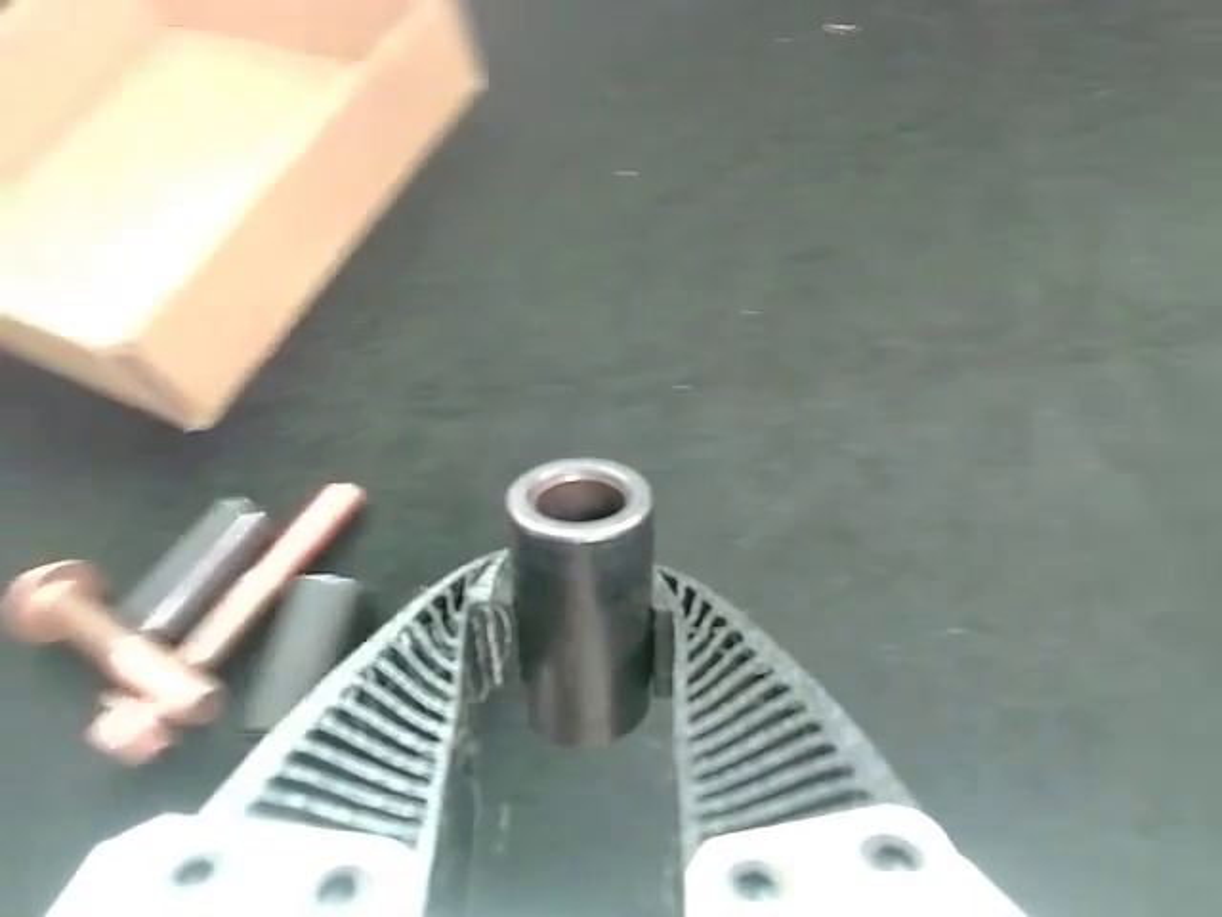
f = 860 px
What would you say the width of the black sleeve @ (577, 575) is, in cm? 1.8 centimetres
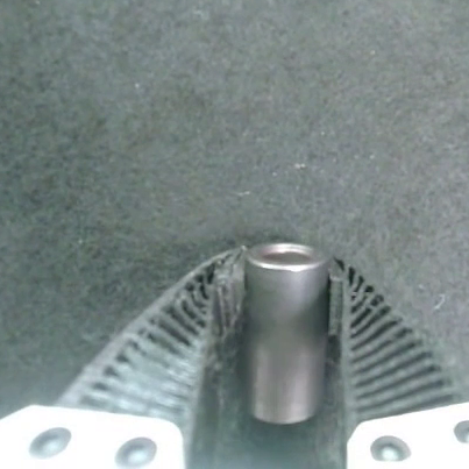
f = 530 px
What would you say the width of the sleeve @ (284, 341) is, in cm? 1.7 centimetres
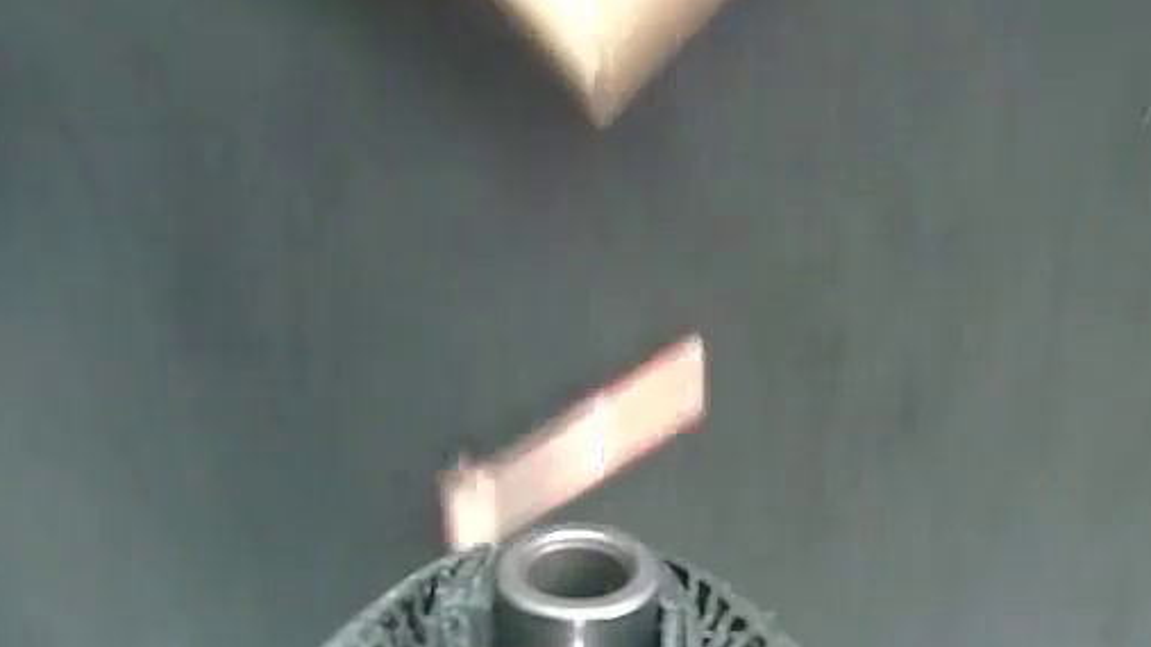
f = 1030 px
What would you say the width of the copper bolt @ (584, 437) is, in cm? 2.1 centimetres
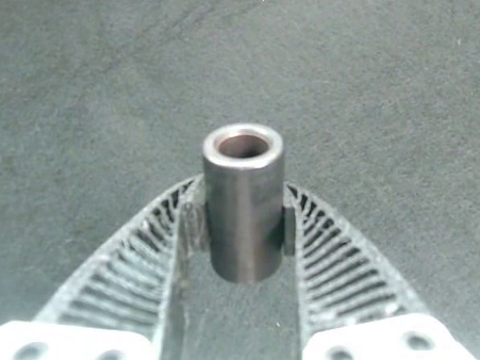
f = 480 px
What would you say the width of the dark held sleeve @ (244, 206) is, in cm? 1.8 centimetres
